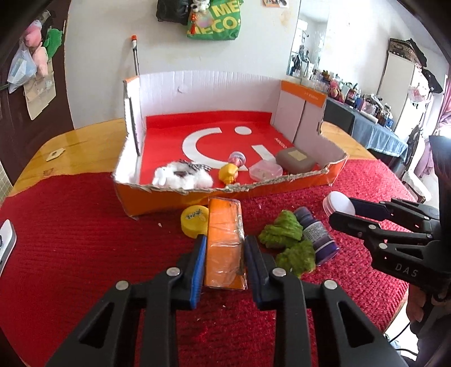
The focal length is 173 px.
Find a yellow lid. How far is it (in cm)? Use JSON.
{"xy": [193, 220], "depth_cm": 14.6}
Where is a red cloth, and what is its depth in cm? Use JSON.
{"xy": [84, 248], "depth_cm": 11.8}
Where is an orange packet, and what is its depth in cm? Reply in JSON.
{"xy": [225, 242], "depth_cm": 11.7}
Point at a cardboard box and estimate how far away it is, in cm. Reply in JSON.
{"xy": [299, 113], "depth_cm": 26.7}
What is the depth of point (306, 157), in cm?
21.9
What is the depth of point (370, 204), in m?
0.14
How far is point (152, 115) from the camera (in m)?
0.26
